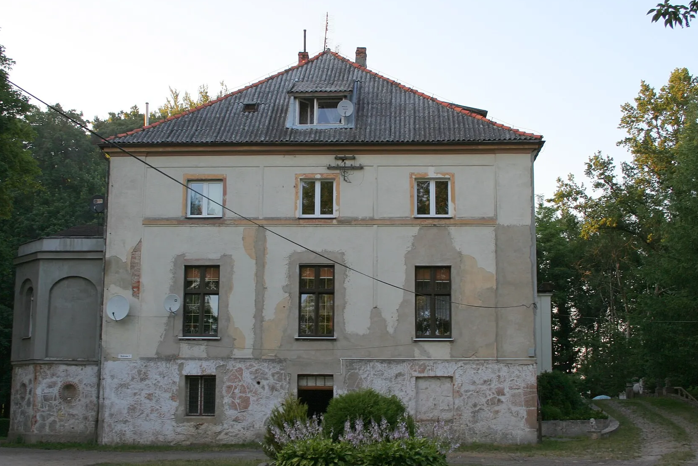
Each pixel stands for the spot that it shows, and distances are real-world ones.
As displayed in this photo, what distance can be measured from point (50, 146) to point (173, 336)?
28884 mm

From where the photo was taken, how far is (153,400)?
84.7 ft

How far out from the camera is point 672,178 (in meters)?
37.0

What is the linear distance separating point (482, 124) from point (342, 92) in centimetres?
452

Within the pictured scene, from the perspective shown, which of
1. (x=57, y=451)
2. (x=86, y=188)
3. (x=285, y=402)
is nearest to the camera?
(x=285, y=402)

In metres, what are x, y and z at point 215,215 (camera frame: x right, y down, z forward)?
(-4.12, -0.56, 26.92)

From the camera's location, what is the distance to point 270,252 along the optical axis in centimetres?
2656

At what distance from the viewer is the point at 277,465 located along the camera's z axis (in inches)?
643

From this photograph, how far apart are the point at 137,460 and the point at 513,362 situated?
11.0 metres

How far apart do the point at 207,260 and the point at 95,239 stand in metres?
4.15

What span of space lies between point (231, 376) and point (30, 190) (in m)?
19.9

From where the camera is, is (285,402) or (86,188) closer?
(285,402)

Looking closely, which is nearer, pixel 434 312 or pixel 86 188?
pixel 434 312

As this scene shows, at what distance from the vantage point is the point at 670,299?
33.8 metres

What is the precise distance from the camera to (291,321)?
2625 centimetres

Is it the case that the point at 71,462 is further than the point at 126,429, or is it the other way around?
the point at 126,429

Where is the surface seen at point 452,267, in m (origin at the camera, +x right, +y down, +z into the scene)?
(3.09, 1.03, 26.27)

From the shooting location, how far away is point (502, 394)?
25355 millimetres

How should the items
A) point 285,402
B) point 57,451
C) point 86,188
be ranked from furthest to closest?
point 86,188 → point 57,451 → point 285,402

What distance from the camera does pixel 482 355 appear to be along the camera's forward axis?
1010 inches

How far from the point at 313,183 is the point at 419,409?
754cm

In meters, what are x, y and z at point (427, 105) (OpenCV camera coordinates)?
(2.54, -4.16, 28.60)

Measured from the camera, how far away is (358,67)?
3062 cm
